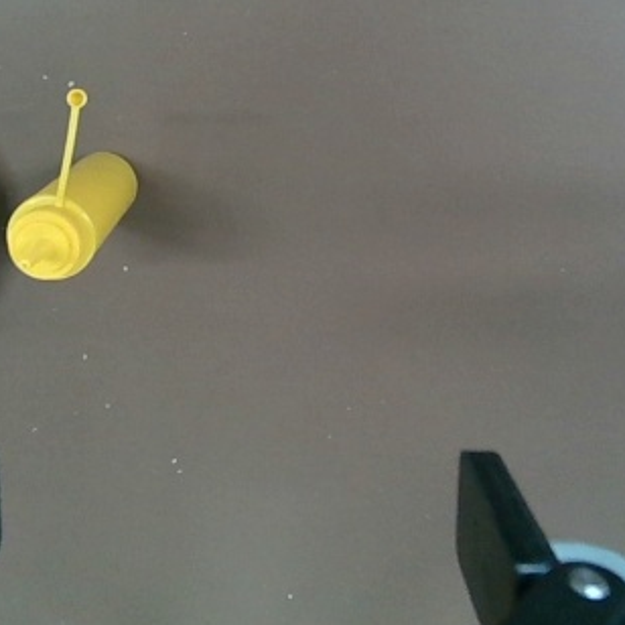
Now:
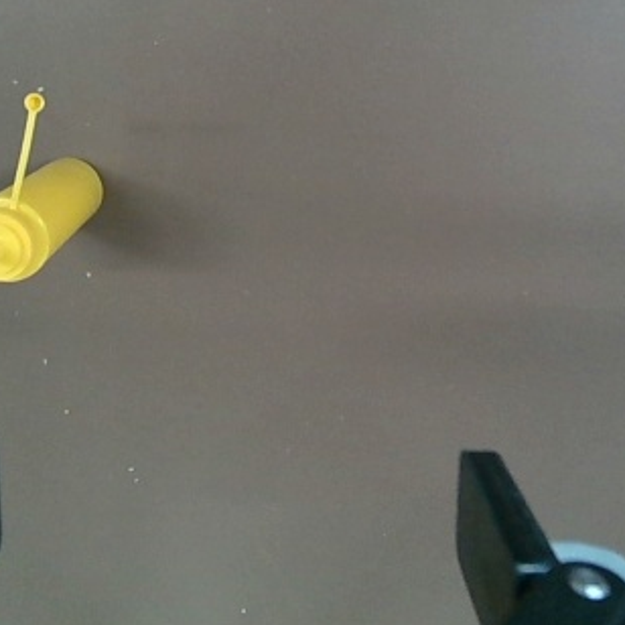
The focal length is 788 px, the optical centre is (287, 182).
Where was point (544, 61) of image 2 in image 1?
[578, 38]
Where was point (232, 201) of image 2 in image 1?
[267, 190]
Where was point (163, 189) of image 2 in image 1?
[198, 180]
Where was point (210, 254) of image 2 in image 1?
[246, 244]
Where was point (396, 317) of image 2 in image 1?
[435, 300]
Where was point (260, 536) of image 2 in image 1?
[305, 522]
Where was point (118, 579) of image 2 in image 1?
[165, 569]
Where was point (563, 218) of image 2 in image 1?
[599, 195]
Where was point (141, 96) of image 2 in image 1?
[172, 87]
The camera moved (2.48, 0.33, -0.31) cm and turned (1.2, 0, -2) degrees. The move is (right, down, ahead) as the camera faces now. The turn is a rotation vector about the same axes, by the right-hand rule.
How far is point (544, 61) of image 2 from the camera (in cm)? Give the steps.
In image 1: (578, 38)
Lens distortion: small
Without the rotation = (578, 38) rotated by (-1.2, 0, 2) degrees = (582, 65)
Parallax in x = 582 - 544 = 38 px
Pixels from centre = 582 - 287 = 295 px
Depth = (focal length * move right - pixels from centre * move ahead) / parallax = (788 * 2.48 - 295 * (-0.31)) / 38 = (1954.24 - (-91.45)) / 38 = 2045.69 / 38 = 53.8 cm
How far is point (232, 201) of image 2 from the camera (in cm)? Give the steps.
In image 1: (267, 190)
Lens distortion: small
Without the rotation = (267, 190) rotated by (-1.2, 0, 2) degrees = (266, 206)
Parallax in x = 266 - 232 = 34 px
Pixels from centre = 266 - 287 = -21 px
Depth = (focal length * move right - pixels from centre * move ahead) / parallax = (788 * 2.48 - (-21) * (-0.31)) / 34 = (1954.24 - 6.51) / 34 = 1947.73 / 34 = 57.3 cm
